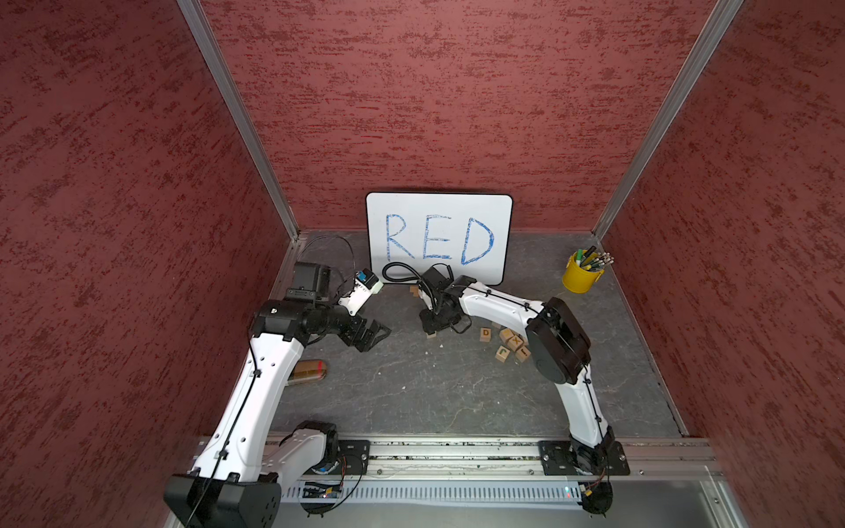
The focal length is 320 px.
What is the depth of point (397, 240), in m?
0.951
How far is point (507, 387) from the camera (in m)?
0.866
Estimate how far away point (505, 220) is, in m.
0.922
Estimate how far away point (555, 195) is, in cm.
113.6
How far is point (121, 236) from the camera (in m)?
0.574
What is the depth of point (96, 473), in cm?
53.2
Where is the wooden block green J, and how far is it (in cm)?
(502, 352), 90.0 cm
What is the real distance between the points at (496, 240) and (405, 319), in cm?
37.2
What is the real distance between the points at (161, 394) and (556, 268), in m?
1.133
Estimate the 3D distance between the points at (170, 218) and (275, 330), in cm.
43.1
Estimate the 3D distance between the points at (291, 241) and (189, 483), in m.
1.001
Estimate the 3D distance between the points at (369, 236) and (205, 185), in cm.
42.0
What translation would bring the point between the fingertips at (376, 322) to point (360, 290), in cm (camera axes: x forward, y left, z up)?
-8.7, 1.6, 8.0
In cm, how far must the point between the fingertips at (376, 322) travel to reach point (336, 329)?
13.2
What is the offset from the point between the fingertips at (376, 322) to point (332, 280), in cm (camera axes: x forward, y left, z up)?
-11.8, 6.3, 10.2
